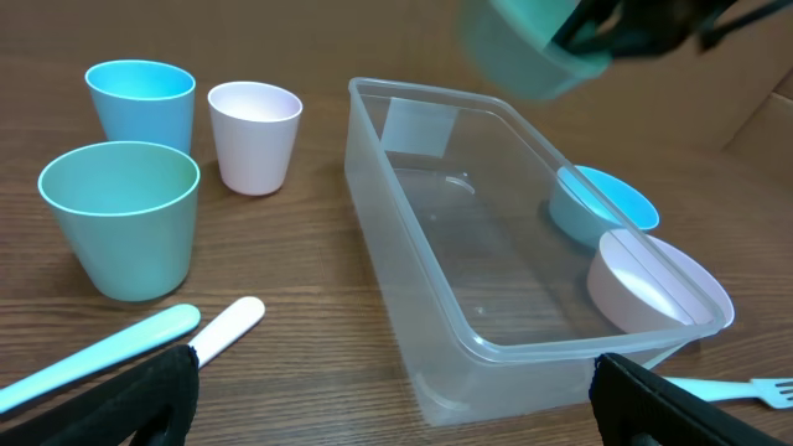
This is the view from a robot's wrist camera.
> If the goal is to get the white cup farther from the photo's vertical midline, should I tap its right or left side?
right
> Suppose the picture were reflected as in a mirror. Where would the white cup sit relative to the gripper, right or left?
right
